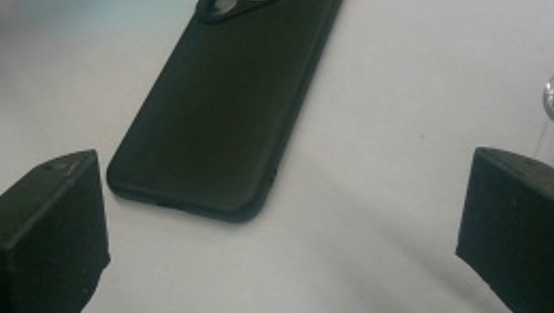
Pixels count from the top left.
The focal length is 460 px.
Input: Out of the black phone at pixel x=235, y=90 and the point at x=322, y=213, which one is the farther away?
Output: The black phone at pixel x=235, y=90, it's more distant.
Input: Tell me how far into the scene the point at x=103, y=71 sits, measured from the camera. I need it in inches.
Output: The camera is 10.3 inches from the point at x=103, y=71.
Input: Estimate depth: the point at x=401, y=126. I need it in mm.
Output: I'd estimate 188 millimetres.
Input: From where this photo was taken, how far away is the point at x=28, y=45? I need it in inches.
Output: The camera is 11.9 inches from the point at x=28, y=45.
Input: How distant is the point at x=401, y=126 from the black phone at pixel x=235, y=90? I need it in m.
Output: Straight line: 0.074 metres.
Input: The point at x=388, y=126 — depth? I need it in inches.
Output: Around 7.5 inches.
